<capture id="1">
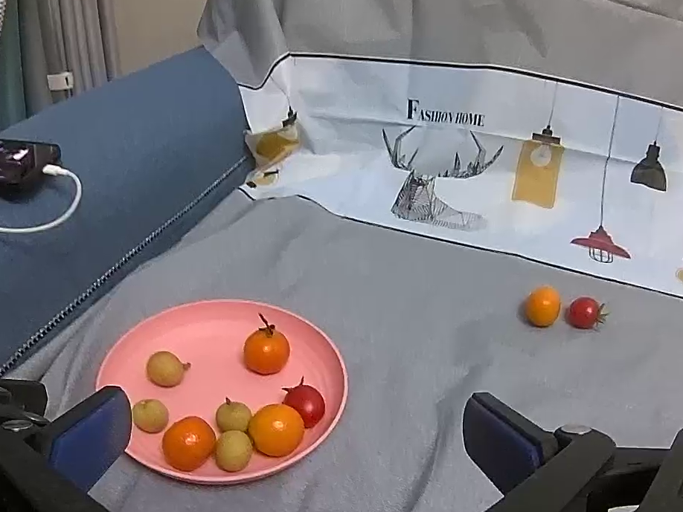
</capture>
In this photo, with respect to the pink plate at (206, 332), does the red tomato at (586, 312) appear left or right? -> right
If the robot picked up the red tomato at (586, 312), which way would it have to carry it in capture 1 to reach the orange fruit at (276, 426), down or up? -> down
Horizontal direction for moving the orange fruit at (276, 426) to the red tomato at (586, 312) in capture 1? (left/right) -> right
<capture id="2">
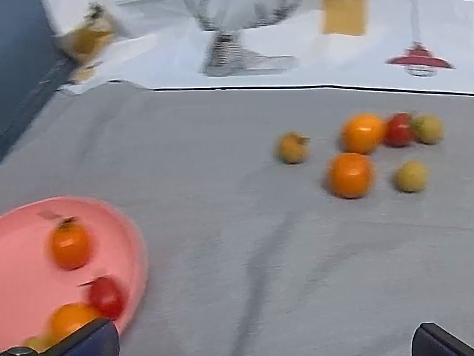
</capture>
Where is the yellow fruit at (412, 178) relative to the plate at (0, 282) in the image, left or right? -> right
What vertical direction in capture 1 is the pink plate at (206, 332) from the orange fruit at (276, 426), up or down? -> up
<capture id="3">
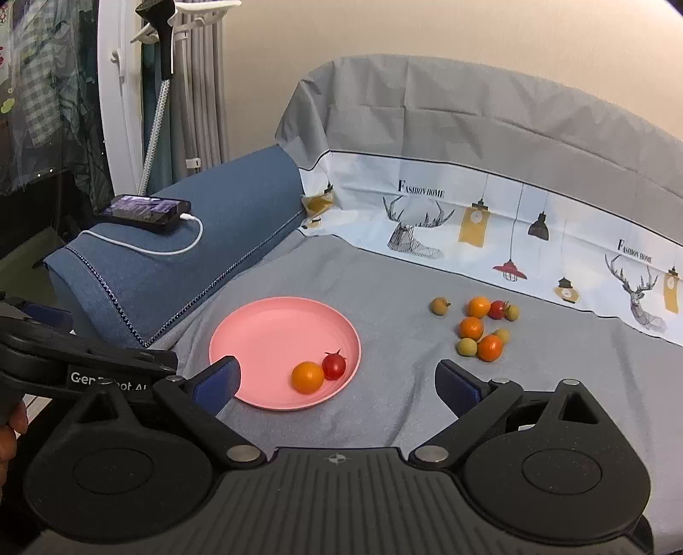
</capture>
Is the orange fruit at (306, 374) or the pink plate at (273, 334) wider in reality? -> the pink plate
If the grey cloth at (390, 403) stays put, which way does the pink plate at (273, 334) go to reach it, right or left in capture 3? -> right
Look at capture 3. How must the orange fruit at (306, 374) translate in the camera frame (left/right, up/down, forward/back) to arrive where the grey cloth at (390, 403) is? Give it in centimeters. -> 9.8 centimetres to the right, then 3.9 centimetres down, then 0.3 centimetres forward
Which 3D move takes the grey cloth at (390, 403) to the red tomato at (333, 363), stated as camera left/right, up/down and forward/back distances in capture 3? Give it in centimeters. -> 6.9 centimetres to the left, then 4.7 centimetres up, then 2.0 centimetres forward
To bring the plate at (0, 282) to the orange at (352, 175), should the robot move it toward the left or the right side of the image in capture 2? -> right
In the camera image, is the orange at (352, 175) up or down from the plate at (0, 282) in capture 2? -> up
